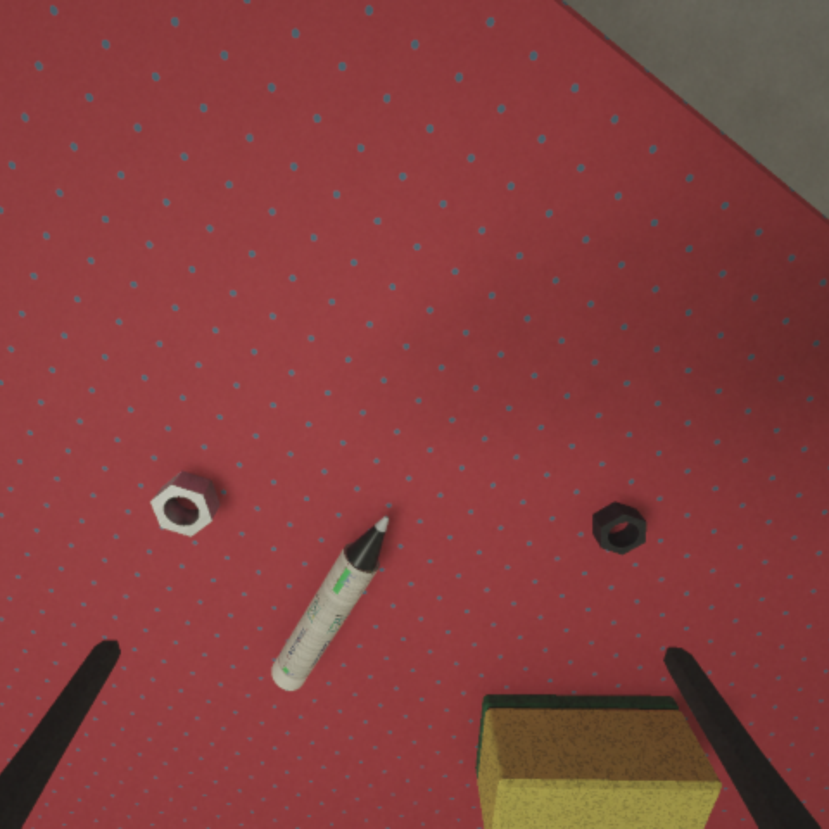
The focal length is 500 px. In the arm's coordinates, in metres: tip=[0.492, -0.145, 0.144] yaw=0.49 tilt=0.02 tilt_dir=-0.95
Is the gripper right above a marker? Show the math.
Marker: pixel (330, 608)
Spot straight below the gripper: (388, 430)
Gap right in the picture: about -0.022 m
Gap up in the picture: about -0.069 m
Picture right, in the arm's axes = (cos(yaw), sin(yaw)) = (cos(0.49), sin(0.49)) = (0.882, 0.471)
Picture up, in the arm's axes = (-sin(yaw), cos(yaw)) = (-0.471, 0.882)
Move = gap right * picture right + gap up * picture up = -0.022 * (0.882, 0.471) + (-0.069) * (-0.471, 0.882) = (0.013, -0.071) m
New position = tip + move = (0.492, -0.145) + (0.013, -0.071) = (0.505, -0.216) m
Length of the move = sqrt(0.013^2 + (-0.071)^2) = 0.072 m
Lined up (within 0.02 m)? 0.072 >= 0.02, so no
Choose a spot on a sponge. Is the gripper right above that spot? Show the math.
Sponge: pixel (591, 764)
Spot straight below the gripper: (388, 430)
Gap right in the picture: about 0.081 m
Gap up in the picture: about -0.134 m
Picture right, in the arm's axes = (cos(yaw), sin(yaw)) = (cos(0.49), sin(0.49)) = (0.882, 0.471)
Picture up, in the arm's axes = (-sin(yaw), cos(yaw)) = (-0.471, 0.882)
Move = gap right * picture right + gap up * picture up = 0.081 * (0.882, 0.471) + (-0.134) * (-0.471, 0.882) = (0.135, -0.080) m
New position = tip + move = (0.492, -0.145) + (0.135, -0.080) = (0.627, -0.225) m
Length of the move = sqrt(0.135^2 + (-0.080)^2) = 0.157 m
Lined up (within 0.02 m)? 0.157 >= 0.02, so no
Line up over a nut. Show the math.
Nut: pixel (183, 515)
Spot straight below the gripper: (388, 430)
Gap right in the picture: about -0.077 m
Gap up in the picture: about -0.034 m
Picture right, in the arm's axes = (cos(yaw), sin(yaw)) = (cos(0.49), sin(0.49)) = (0.882, 0.471)
Picture up, in the arm's axes = (-sin(yaw), cos(yaw)) = (-0.471, 0.882)
Move = gap right * picture right + gap up * picture up = -0.077 * (0.882, 0.471) + (-0.034) * (-0.471, 0.882) = (-0.052, -0.066) m
New position = tip + move = (0.492, -0.145) + (-0.052, -0.066) = (0.440, -0.211) m
Length of the move = sqrt((-0.052)^2 + (-0.066)^2) = 0.084 m
Lined up before the move (within 0.02 m)? 0.084 >= 0.02, so no
